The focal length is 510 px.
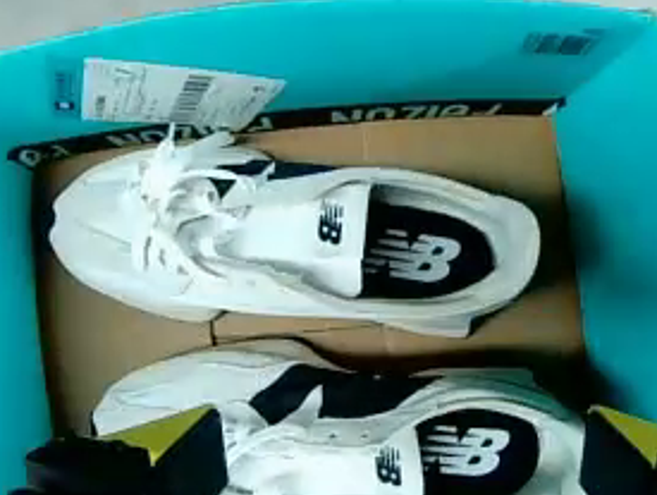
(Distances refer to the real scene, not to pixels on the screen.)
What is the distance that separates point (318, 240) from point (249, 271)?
3.5 centimetres

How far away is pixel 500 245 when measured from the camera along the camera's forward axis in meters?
0.228

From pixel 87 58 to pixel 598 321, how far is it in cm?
33.5

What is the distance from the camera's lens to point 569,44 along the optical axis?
0.221 metres

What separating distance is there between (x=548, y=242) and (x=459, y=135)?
0.098m

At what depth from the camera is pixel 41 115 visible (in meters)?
0.261

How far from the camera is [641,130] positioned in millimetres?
220

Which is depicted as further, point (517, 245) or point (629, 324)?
point (629, 324)

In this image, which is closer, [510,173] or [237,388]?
[237,388]

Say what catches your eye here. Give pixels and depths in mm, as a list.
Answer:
- shoe (371, 469): 226 mm

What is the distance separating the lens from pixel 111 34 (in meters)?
0.197

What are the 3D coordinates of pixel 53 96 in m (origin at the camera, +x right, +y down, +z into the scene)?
(-0.155, -0.080, 0.240)

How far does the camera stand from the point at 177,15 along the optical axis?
7.58 inches

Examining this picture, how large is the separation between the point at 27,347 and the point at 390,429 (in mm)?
256

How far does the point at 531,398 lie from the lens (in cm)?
23.4

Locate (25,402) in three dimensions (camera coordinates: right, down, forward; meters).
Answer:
(-0.212, 0.105, 0.288)

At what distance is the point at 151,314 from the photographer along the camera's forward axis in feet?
1.075

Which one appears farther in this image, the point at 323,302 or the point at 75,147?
the point at 75,147
